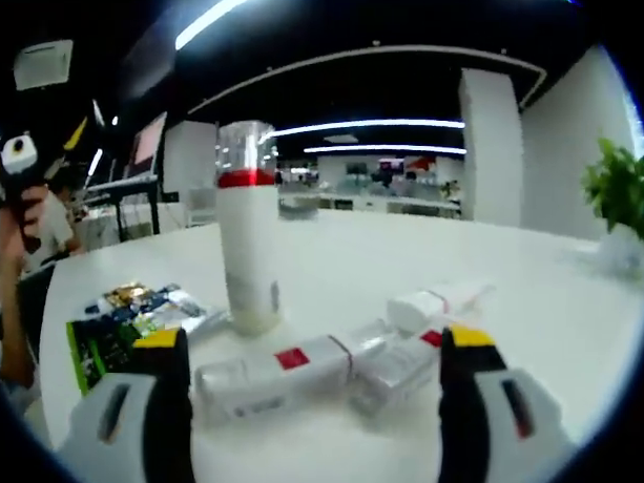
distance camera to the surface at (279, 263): 0.35 meters
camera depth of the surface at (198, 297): 0.21 meters
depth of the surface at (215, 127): 4.25 meters
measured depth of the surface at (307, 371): 0.10 meters
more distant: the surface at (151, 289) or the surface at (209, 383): The surface at (151, 289)
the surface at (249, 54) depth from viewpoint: 2.09 meters
